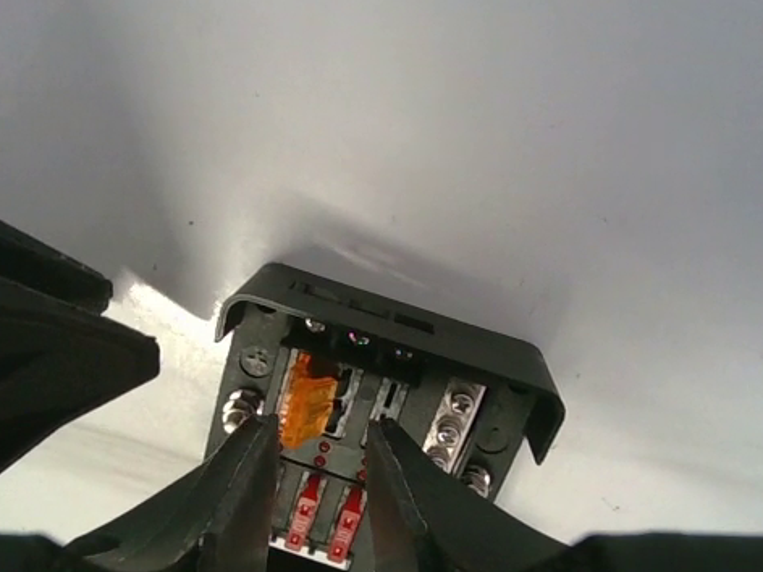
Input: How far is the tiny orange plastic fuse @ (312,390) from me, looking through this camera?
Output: 164 millimetres from the camera.
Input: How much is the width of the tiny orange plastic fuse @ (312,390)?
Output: Around 12 millimetres across.
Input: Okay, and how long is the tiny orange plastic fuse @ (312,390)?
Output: Approximately 23 millimetres.
